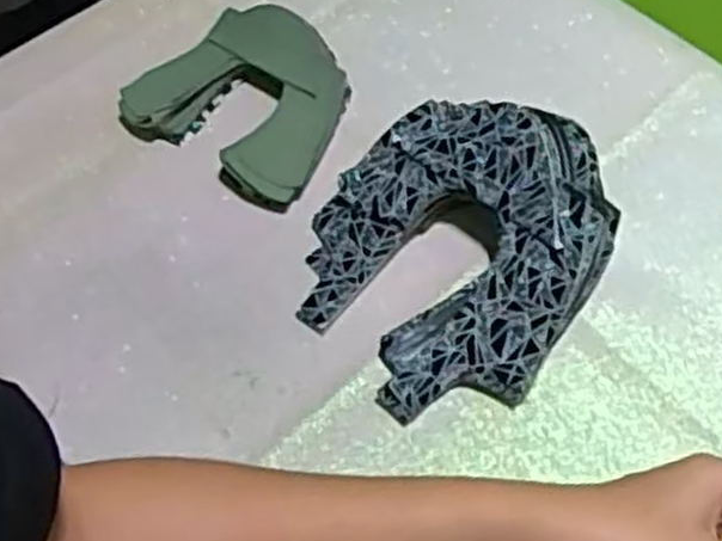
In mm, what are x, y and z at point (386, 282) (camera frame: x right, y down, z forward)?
(18, 7, 685)

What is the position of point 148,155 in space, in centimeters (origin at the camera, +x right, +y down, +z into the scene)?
(-17.0, -9.3, 74.5)

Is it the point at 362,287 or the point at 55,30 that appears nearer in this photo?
the point at 362,287

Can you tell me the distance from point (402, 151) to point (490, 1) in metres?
0.238

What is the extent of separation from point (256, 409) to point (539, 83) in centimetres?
35.9

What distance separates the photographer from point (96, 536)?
1.258 feet

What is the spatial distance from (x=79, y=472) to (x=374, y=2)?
564 mm

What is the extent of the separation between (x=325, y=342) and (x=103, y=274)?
175 mm

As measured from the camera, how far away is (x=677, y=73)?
775 mm

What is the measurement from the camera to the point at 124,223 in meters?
0.714

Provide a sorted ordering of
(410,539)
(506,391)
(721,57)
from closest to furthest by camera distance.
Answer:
(410,539), (506,391), (721,57)

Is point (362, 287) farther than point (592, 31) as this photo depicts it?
No

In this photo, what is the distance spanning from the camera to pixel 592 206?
0.610m

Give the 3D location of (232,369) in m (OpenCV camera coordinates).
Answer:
(-0.088, 0.066, 0.659)

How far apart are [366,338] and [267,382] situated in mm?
74

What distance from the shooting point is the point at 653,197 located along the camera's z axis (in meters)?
0.722

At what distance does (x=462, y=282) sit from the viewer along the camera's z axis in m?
0.677

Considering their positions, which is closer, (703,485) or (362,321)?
(703,485)

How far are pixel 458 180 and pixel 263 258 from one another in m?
0.156

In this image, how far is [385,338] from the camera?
0.649 metres

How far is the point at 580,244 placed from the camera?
608 mm

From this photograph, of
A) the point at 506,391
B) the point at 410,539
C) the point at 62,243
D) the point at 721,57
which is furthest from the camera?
the point at 721,57

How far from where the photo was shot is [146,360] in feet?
2.187
